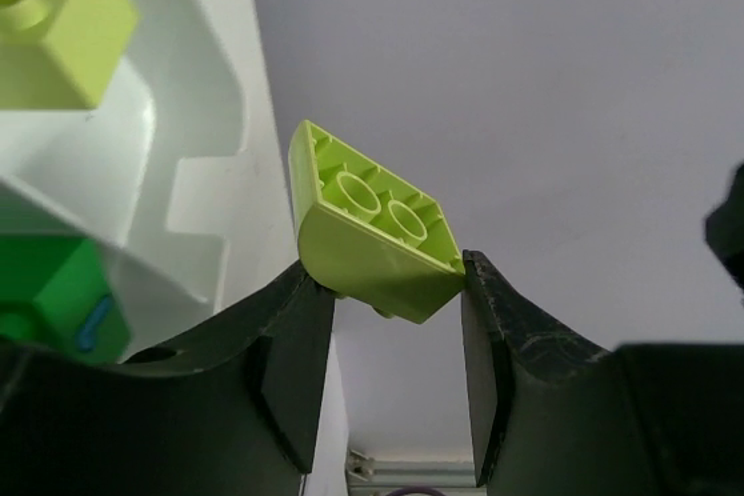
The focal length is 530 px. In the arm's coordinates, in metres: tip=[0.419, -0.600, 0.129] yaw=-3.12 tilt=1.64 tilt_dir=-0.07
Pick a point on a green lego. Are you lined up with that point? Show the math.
Green lego: at (375, 239)
Going straight down, the gripper lands at: (59, 278)
Offset right in the image: about 0.012 m
Offset up in the image: about -0.032 m (measured in the arm's xy plane; from this camera angle, the point appears above the landing spot)
Image right, in the arm's axes = (cos(yaw), sin(yaw)) = (cos(-3.12), sin(-3.12)) = (-1.000, -0.022)
Image up, in the arm's axes = (-sin(yaw), cos(yaw)) = (0.022, -1.000)
Move = offset right * image right + offset up * image up = 0.012 * (-1.000, -0.022) + (-0.032) * (0.022, -1.000) = (-0.013, 0.032) m
Goal = tip + move = (0.419, -0.600) + (-0.013, 0.032) = (0.406, -0.568) m
Length of the move = sqrt((-0.013)^2 + 0.032^2) = 0.035 m
Lined up (within 0.02 m)? 0.035 >= 0.02, so no
